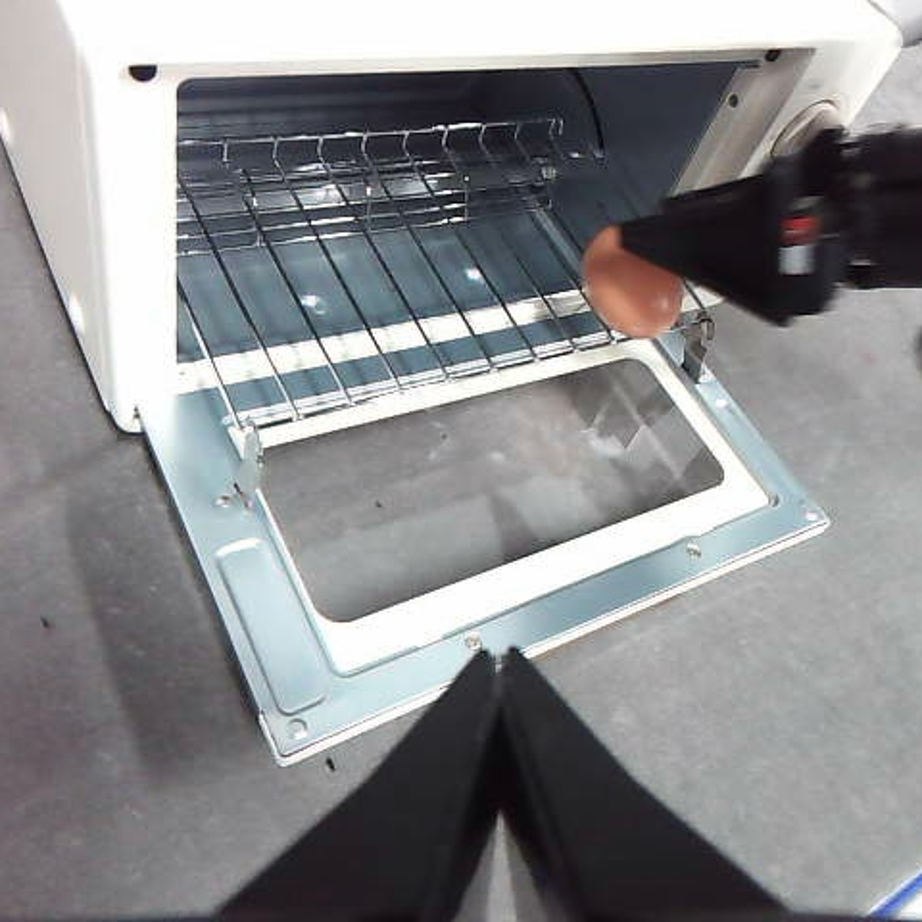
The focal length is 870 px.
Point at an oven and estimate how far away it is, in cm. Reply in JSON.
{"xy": [47, 156], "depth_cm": 32.9}
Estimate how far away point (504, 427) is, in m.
0.472
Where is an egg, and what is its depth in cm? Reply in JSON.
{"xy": [634, 289], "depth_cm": 40.9}
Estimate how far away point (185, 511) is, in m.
0.366
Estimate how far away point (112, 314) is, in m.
0.312
